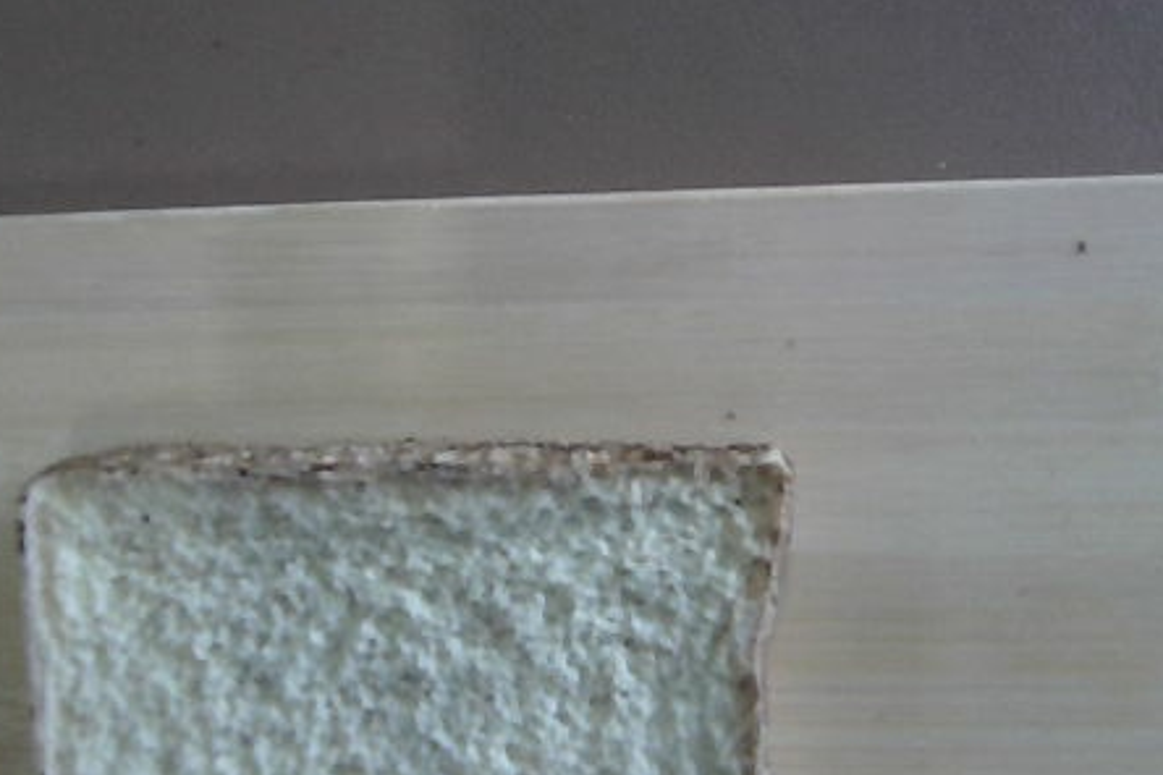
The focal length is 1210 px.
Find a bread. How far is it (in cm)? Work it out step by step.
Position in the image: (349, 674)
Edge pixels: (35, 676), (758, 676)
Apparent span = 758 - 35 = 723 px
True span: about 10.8 cm
Distance = focal length * true span / apparent span = 1210 * 10.8 / 723 = 18.1 cm
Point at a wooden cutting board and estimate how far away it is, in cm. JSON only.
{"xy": [1122, 634], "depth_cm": 17.5}
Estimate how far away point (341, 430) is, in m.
0.187
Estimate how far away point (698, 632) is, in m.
0.172
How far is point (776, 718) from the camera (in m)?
0.181
